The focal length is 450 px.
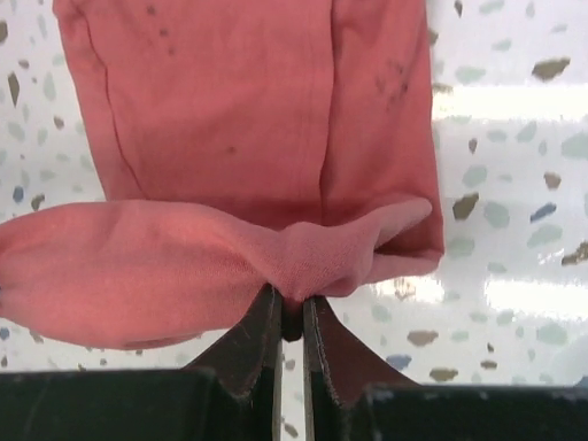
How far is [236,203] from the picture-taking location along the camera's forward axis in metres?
0.329

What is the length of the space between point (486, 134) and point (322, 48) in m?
0.118

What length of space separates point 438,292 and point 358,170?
0.324ft

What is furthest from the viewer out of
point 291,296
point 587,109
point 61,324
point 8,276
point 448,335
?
point 448,335

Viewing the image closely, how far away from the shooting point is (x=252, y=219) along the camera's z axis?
324 millimetres

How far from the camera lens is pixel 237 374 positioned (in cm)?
7.5

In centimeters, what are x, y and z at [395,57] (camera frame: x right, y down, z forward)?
(6.4, -10.2, 28.7)

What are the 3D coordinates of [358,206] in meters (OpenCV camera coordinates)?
(0.043, -0.009, 0.301)

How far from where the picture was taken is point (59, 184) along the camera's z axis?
0.387 metres

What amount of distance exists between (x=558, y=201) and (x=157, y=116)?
28.2cm

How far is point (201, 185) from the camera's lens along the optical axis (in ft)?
1.105

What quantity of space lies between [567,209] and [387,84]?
5.32 inches

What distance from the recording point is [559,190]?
272 millimetres

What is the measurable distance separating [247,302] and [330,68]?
0.646ft

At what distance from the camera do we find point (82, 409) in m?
0.032

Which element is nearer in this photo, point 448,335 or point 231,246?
point 231,246

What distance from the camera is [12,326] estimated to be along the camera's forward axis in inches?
17.02

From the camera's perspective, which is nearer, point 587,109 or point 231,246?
point 231,246

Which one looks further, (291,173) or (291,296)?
(291,173)

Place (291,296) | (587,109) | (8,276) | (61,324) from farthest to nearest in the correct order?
(587,109) > (8,276) > (61,324) > (291,296)

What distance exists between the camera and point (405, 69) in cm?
28.6

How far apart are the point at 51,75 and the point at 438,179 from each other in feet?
1.032

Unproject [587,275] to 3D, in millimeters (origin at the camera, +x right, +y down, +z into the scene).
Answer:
(182, 34, 275)
